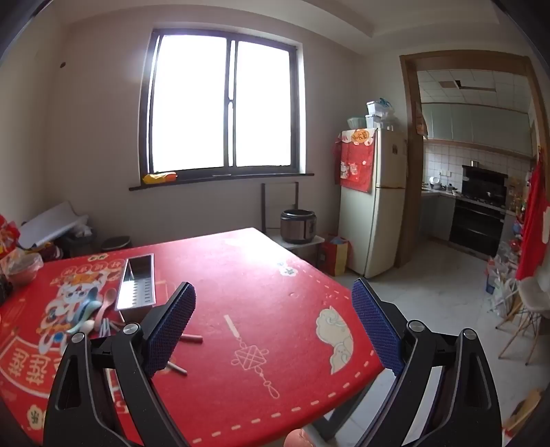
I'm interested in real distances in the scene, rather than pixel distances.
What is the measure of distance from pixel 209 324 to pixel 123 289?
25.1 centimetres

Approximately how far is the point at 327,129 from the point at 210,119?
1.124 meters

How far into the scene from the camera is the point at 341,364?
27.7 cm

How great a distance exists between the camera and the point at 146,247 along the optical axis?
0.753m

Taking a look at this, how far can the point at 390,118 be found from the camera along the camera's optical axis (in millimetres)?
1519

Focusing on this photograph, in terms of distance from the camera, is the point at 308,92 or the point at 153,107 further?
the point at 308,92

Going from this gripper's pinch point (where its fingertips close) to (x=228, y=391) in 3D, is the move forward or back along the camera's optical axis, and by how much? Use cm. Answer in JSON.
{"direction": "forward", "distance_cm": 10.7}

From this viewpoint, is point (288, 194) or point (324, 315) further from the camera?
point (288, 194)

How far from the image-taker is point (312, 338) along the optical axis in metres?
0.342

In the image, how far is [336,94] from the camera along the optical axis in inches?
72.64

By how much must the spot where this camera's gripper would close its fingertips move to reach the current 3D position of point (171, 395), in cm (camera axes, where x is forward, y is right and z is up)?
(8.2, -14.7, -20.7)

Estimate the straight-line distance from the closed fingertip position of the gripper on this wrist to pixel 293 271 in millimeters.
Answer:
469

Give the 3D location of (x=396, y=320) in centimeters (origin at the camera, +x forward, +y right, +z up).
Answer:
(7.3, 5.3, -3.9)

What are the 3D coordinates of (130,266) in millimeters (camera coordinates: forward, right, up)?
(562, -446, -120)

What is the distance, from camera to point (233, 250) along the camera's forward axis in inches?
28.96

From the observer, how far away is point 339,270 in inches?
77.25

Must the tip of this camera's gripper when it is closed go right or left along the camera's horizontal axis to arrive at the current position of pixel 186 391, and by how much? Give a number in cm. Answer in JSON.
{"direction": "left", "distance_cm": 12.6}

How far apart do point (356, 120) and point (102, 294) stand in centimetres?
210.8

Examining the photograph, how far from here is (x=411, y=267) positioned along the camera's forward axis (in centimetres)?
201.7

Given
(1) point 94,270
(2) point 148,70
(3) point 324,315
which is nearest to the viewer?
(3) point 324,315

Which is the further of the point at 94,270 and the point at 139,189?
the point at 139,189

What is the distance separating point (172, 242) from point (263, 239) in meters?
0.376

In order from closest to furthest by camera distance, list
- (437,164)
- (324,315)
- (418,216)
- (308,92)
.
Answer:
(324,315), (308,92), (418,216), (437,164)

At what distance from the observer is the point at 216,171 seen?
64.16 inches

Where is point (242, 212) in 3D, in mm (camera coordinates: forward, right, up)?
(1722, -229, 130)

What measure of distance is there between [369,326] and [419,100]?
8.260 ft

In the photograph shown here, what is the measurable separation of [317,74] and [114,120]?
1.876 meters
